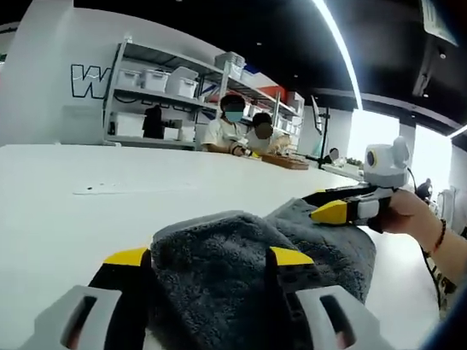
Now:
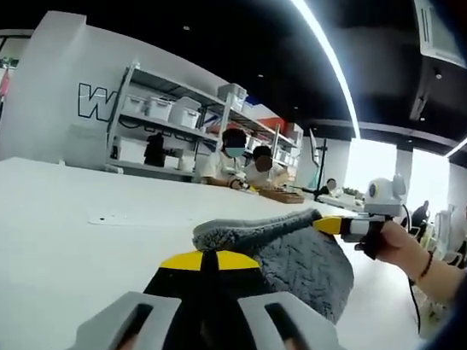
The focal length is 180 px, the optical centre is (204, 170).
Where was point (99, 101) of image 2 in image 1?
[93, 79]
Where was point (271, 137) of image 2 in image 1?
[271, 105]
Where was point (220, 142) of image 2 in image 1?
[219, 111]
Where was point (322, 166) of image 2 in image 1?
[325, 133]
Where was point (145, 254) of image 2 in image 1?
[133, 224]
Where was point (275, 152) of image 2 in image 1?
[276, 120]
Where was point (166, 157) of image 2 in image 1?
[166, 129]
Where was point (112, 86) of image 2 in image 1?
[105, 63]
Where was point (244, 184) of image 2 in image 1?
[247, 151]
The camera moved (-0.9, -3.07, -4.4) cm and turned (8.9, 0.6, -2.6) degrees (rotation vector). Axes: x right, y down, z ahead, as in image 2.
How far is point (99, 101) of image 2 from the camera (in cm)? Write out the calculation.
In image 1: (93, 79)
Lens distortion: too large to triangulate
Estimated depth ≈ 210.8 cm
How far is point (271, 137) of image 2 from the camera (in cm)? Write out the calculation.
In image 1: (271, 105)
Lens distortion: too large to triangulate
Estimated depth ≈ 399.1 cm
